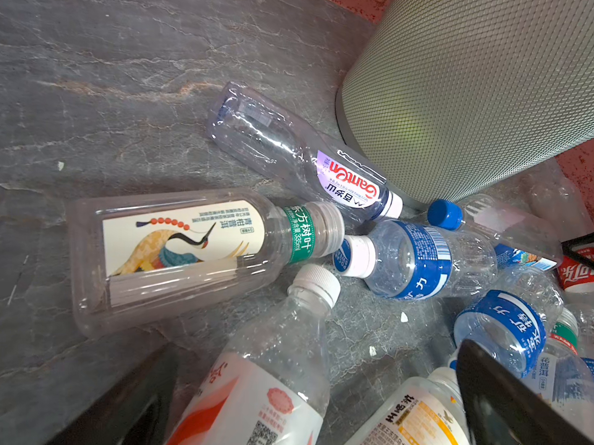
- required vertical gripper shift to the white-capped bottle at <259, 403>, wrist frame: 4.9 cm down
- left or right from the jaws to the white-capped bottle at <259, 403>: left
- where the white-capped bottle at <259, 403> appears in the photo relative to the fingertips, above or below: below
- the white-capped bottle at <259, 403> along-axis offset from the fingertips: 1.5 cm
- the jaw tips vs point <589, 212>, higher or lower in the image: lower
